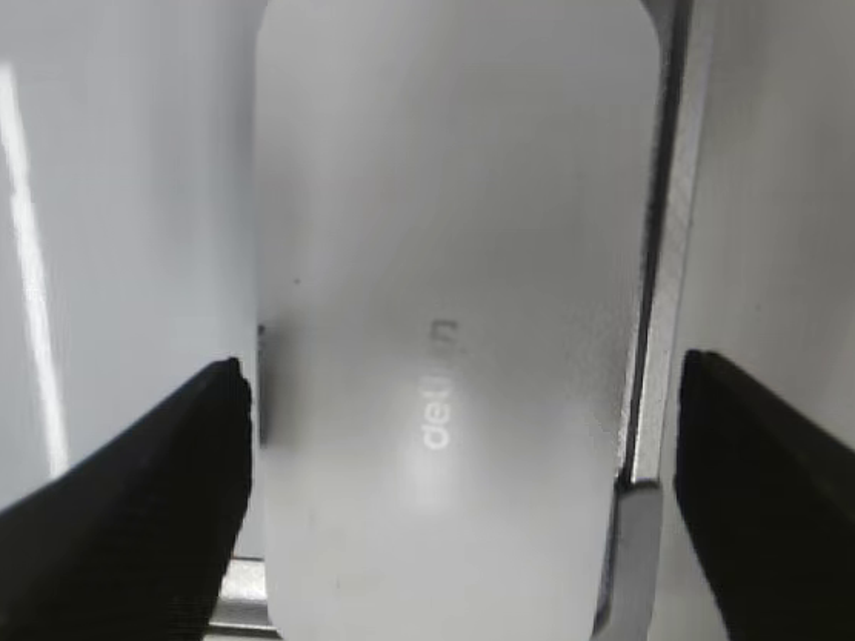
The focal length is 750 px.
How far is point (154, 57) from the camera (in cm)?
14.5
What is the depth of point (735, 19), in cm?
14.4
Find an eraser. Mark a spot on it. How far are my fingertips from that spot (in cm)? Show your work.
Where the fingertips would meet: pixel (460, 406), depth ≈ 12.1 cm
Eraser: pixel (452, 215), depth ≈ 11.9 cm
Forward = object depth - fingertip depth = 11.9 - 12.1 = -0.2 cm
Right of the fingertips ≈ -0.1 cm
Down from the fingertips ≈ -3.1 cm
Straight-line distance = √(forward² + right² + down²) = √((-0.2)² + (-0.1)² + (-3.1)²) = 3.1 cm
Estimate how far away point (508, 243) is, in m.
0.12
